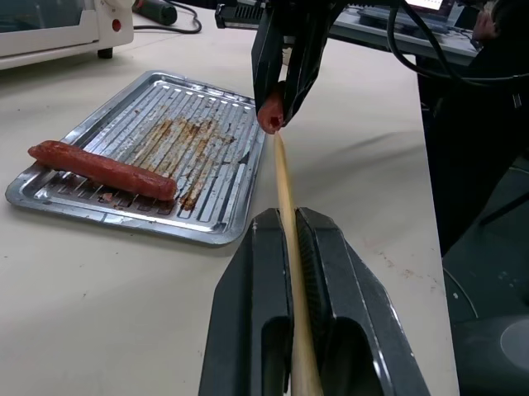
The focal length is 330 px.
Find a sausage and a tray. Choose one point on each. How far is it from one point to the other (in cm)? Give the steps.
Sausage: pixel (59, 156), depth ≈ 20.4 cm
Tray: pixel (193, 132), depth ≈ 28.8 cm
Difference in the image plane ≈ 7.5 cm
Depth difference = 28.8 - 20.4 = 8.4 cm
Total distance = √(difference in the image plane² + depth difference²) = √(7.5² + 8.4²) = 11.3 cm
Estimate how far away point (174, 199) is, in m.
0.216
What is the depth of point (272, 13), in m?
0.183
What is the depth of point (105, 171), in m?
0.204
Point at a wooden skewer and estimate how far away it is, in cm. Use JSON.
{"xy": [306, 384], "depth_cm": 6.2}
